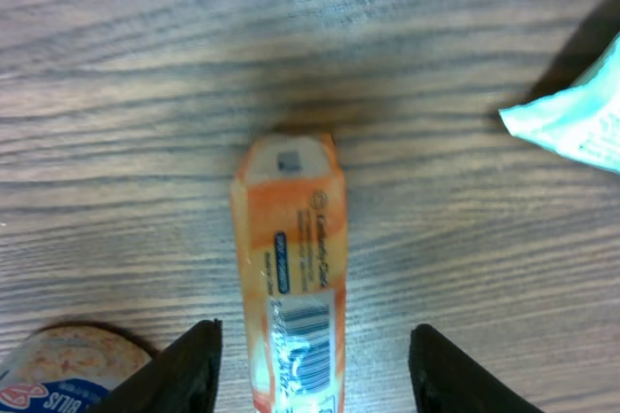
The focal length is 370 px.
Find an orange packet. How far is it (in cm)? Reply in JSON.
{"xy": [289, 202], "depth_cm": 7.8}
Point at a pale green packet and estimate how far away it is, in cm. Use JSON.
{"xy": [611, 124], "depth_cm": 10.1}
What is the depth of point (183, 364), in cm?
7.0
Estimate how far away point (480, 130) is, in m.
0.125
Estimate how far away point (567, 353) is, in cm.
15.9
